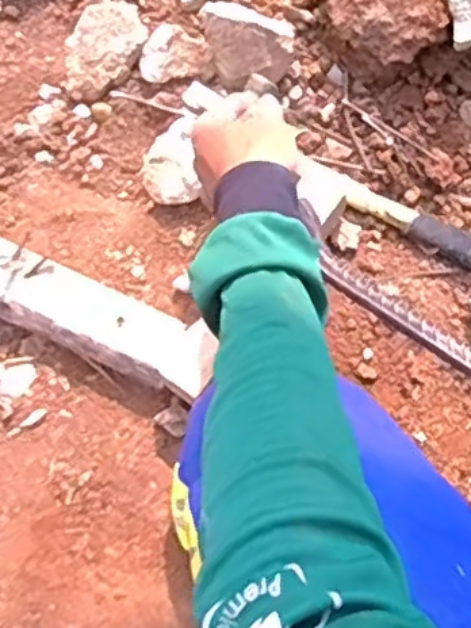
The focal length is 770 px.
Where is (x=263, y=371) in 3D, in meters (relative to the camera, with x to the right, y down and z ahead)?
(0.015, 0.027, 0.399)

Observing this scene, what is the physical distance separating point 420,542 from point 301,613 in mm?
201

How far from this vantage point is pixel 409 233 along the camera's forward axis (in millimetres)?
698

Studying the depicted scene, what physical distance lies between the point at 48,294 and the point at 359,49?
0.336 m

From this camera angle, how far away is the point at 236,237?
0.448 meters

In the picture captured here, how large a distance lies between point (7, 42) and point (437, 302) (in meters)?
0.459

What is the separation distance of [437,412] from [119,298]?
30.3 cm

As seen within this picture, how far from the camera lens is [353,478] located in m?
0.396

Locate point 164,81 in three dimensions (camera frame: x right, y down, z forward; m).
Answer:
(-0.064, -0.210, 0.686)

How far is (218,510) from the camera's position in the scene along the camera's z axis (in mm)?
362

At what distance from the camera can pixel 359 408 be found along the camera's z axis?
54.5cm

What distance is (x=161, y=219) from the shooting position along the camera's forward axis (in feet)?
2.237

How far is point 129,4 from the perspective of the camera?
67.5 cm

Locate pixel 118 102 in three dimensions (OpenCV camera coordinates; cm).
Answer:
(-10.2, -18.7, 67.5)

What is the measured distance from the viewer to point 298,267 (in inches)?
18.03

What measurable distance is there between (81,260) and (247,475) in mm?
363

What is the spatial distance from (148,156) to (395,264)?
24.2cm

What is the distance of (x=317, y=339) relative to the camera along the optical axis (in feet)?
1.448
